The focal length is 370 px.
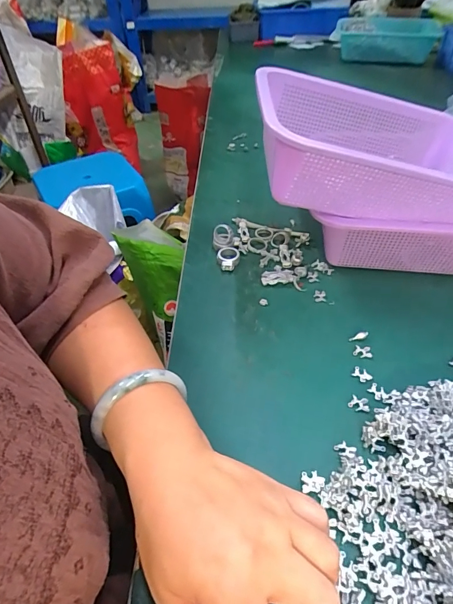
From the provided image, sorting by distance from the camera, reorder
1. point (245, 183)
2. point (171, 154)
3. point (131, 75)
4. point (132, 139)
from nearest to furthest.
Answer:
point (245, 183) < point (171, 154) < point (132, 139) < point (131, 75)

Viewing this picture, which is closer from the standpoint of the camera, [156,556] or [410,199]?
[156,556]

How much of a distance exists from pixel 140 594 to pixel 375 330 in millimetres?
284

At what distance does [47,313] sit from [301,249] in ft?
0.97

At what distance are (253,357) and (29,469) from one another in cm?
21.1

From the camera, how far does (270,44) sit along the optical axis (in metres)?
1.04

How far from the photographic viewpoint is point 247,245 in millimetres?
453

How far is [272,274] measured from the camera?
1.356 ft

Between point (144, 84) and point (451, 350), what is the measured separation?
8.250 ft

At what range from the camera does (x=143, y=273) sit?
628mm

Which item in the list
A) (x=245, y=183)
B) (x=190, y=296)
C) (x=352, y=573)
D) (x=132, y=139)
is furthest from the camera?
(x=132, y=139)

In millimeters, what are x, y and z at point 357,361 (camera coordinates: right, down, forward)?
(119, 54, 338)

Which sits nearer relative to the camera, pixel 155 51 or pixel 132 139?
pixel 132 139

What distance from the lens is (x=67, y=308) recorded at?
263 mm

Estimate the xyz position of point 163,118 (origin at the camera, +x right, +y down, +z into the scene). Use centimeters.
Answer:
(-24.9, -72.6, 146.3)

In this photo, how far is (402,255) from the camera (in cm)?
39.3

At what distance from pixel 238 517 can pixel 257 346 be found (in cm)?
17.4

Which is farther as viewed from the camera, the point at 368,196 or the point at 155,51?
the point at 155,51

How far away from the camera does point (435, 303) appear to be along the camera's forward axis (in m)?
0.39

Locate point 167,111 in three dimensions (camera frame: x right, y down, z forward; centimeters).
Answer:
(-22.9, -73.3, 142.5)

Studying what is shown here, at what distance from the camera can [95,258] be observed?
0.28 m

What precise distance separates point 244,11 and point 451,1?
69.7 cm

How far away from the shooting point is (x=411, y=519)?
0.24m
